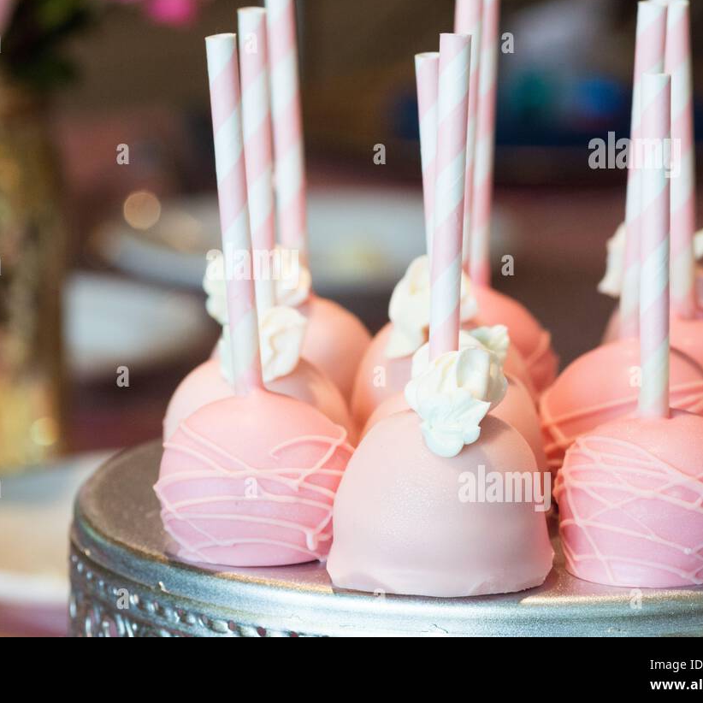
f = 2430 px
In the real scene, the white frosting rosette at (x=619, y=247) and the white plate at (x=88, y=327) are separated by 0.487 m, point to point.
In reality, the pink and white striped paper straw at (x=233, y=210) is 0.005 m wide.
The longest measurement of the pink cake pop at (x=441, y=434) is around 0.114 m.
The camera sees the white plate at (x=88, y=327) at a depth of 1.049 m.
